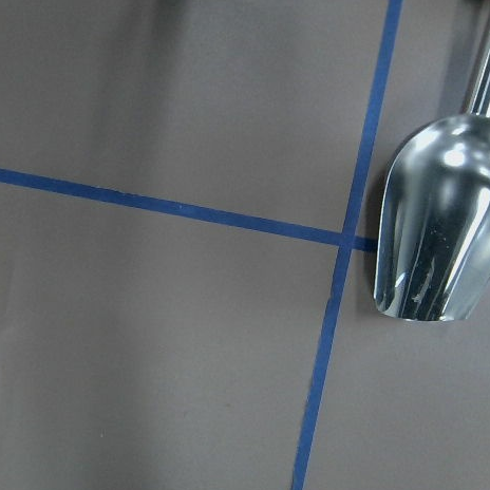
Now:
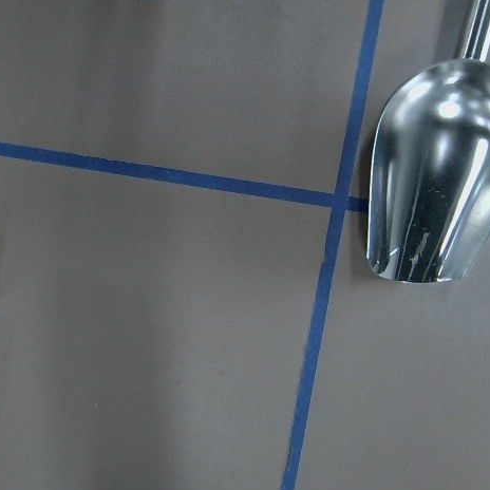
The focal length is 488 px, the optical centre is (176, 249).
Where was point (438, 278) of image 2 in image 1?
[441, 317]
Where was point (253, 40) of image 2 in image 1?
[268, 81]
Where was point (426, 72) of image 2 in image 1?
[435, 124]
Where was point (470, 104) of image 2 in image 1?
[475, 154]
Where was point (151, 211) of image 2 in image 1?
[163, 244]
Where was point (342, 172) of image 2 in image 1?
[350, 212]
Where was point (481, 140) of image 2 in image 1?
[484, 189]
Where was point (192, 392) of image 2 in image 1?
[198, 424]
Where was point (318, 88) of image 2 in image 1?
[329, 130]
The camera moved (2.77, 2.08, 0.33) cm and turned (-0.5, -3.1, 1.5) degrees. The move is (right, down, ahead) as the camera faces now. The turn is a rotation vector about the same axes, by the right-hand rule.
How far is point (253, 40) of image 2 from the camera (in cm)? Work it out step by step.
Match in image 1: (268, 81)
Lens distortion: small
Corrected for the turn = (268, 81) rotated by (0.5, 3.1, -1.5) degrees = (291, 72)
Shift in x = 291 - 253 = 38 px
Pixels from centre = 291 - 176 = 115 px
Depth = (focal length × move right - pixels from centre × move ahead) / shift = (488 × 2.77 - 115 × 0.33) / 38 = (1351.76 - 37.95) / 38 = 1313.81 / 38 = 34.6 cm
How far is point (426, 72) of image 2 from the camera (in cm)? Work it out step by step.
Match in image 1: (435, 124)
Lens distortion: small
Corrected for the turn = (435, 124) rotated by (0.5, 3.1, -1.5) degrees = (467, 108)
Shift in x = 467 - 426 = 41 px
Pixels from centre = 467 - 176 = 291 px
Depth = (focal length × move right - pixels from centre × move ahead) / shift = (488 × 2.77 - 291 × 0.33) / 41 = (1351.76 - 96.03) / 41 = 1255.73 / 41 = 30.6 cm
